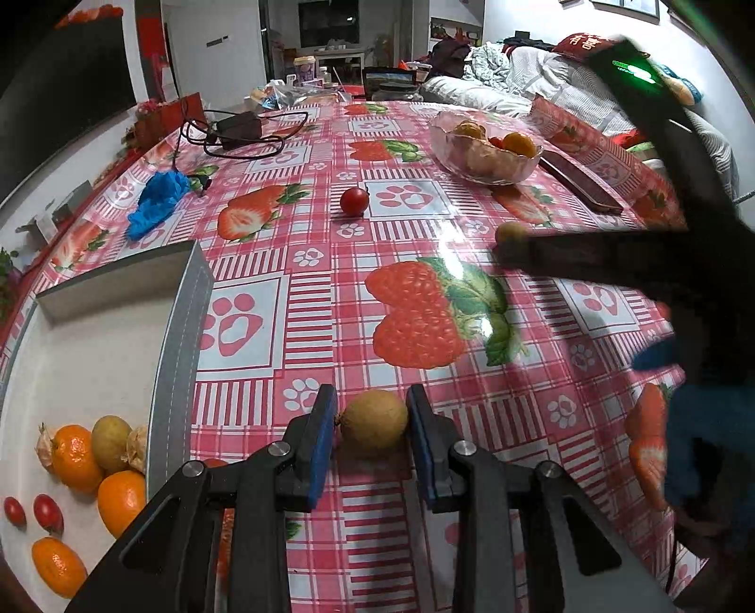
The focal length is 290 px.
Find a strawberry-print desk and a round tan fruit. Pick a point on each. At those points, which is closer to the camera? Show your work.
Strawberry-print desk: pixel (306, 302), depth ≈ 16.0 cm
Round tan fruit: pixel (374, 418), depth ≈ 10.0 cm
Compare the depths: 10.0 < 16.0
Closer to the camera: round tan fruit
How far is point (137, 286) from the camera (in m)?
0.155
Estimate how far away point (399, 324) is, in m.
0.151
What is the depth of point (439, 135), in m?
0.232
